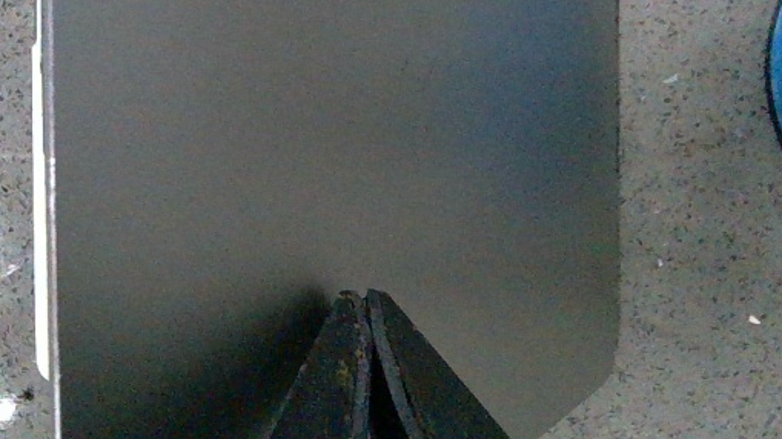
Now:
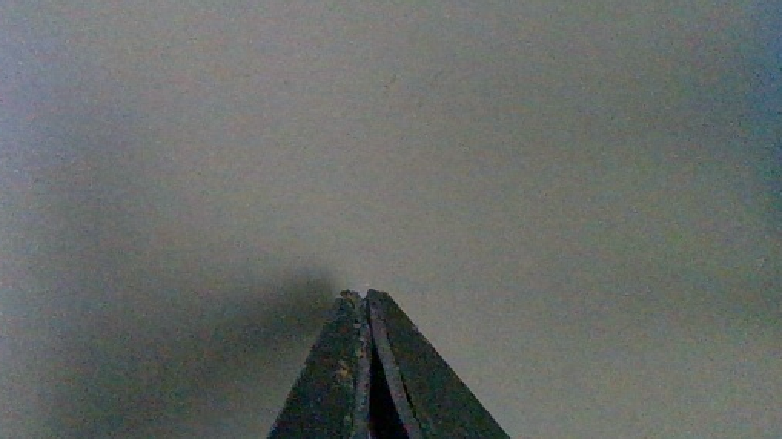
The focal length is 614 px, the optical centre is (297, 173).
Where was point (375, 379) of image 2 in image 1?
on the gripper
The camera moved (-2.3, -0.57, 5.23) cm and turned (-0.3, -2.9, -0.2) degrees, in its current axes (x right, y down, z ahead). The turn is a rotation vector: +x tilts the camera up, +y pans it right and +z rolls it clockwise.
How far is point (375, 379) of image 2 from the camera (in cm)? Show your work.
Match in image 1: it moves with the camera, so can't triangulate
Depth ≈ 8.6 cm
